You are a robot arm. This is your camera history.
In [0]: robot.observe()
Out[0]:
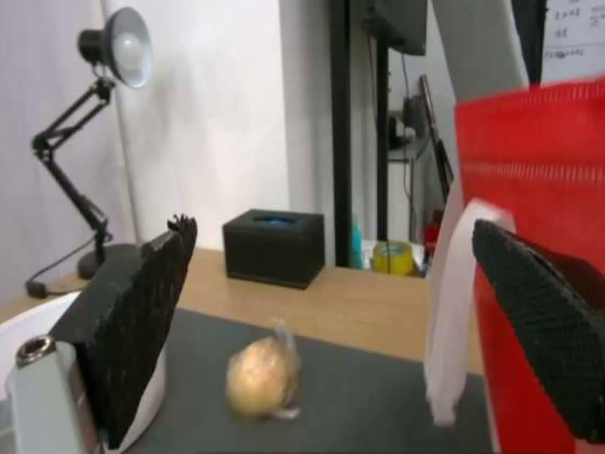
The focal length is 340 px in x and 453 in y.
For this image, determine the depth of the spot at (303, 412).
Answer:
44.4 centimeters
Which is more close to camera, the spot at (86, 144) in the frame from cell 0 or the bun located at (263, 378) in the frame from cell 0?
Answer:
the bun located at (263, 378) in the frame from cell 0
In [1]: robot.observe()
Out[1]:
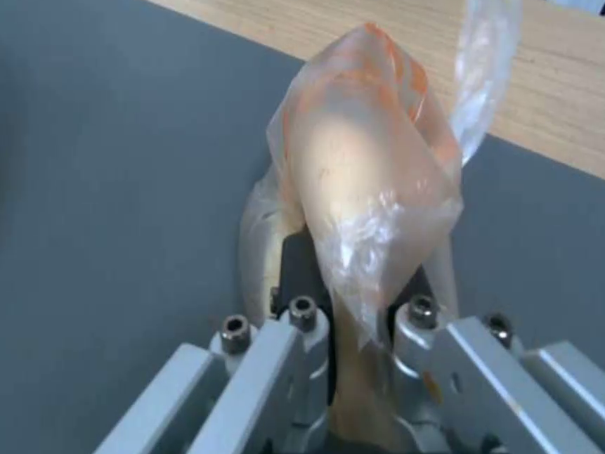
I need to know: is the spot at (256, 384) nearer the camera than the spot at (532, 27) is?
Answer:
yes
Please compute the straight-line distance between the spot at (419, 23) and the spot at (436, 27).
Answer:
1.4 centimeters
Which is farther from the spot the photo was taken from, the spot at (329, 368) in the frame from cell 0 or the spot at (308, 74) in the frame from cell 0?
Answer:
the spot at (308, 74) in the frame from cell 0
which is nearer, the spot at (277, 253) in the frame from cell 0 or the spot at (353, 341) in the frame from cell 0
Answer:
the spot at (353, 341) in the frame from cell 0
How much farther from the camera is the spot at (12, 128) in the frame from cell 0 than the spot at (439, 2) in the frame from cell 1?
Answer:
74.7 centimeters
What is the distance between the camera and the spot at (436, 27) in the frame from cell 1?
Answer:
29.4 centimeters
